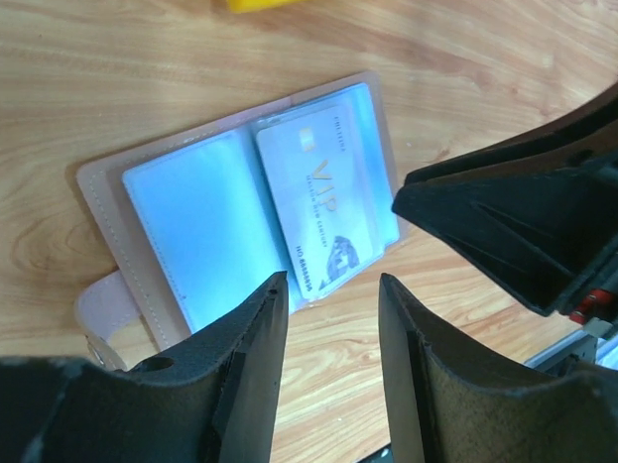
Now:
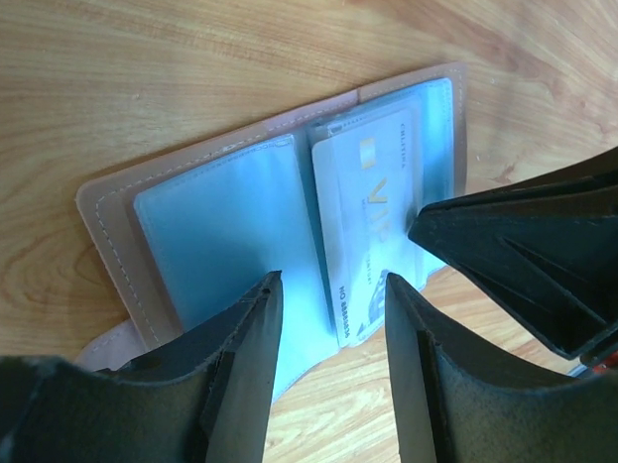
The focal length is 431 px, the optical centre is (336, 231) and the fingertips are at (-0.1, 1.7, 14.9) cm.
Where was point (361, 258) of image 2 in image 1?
[313, 223]
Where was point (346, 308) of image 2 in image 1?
[305, 265]
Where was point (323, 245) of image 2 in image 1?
[277, 211]
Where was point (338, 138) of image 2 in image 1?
[278, 127]
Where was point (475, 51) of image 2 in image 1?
[389, 56]
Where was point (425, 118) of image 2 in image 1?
[356, 112]
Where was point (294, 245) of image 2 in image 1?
[253, 212]
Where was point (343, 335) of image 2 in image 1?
[305, 288]
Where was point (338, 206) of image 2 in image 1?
[284, 181]
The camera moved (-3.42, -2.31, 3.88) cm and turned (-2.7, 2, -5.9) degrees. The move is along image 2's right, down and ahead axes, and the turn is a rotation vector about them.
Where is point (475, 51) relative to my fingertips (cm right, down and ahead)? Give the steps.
In image 1: (389, 56)
Lens distortion: small
With the camera's turn undone = (389, 56) rotated by (2.7, -2, 5.9) degrees = (394, 39)
Shift in x = 394 - 475 = -81 px
Pixels from centre = 394 - 336 = 58 px
Depth = (focal length * move right - pixels from centre * move ahead) / shift = (431 * (-3.42) - 58 * 3.88) / (-81) = (-1474.02 - 225.04) / (-81) = -1699.06 / (-81) = 21.0 cm
Right of the camera ~ 6.9 cm
Down from the camera ~ -8.9 cm
From the fingertips = (right, down, depth) - fingertips = (6.9, -8.9, 21.0) - (-0.1, 1.7, 14.9) = (7.0, -10.6, 6.1) cm
Would the fingertips close on that exact spot? no
